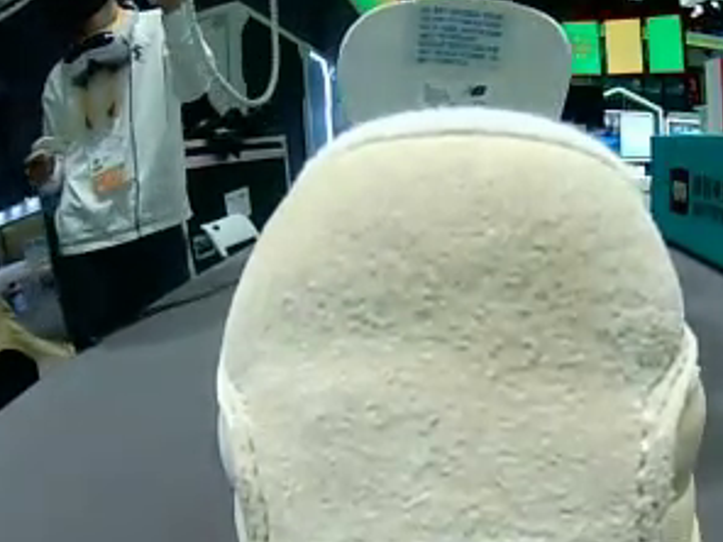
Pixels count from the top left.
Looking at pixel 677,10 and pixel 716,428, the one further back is pixel 677,10.
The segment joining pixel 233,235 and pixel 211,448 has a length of 212 cm.
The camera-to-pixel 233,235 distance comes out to 228 cm.
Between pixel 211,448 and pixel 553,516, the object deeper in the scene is pixel 211,448.
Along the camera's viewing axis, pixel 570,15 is 597 cm out.
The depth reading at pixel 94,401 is 32 cm.
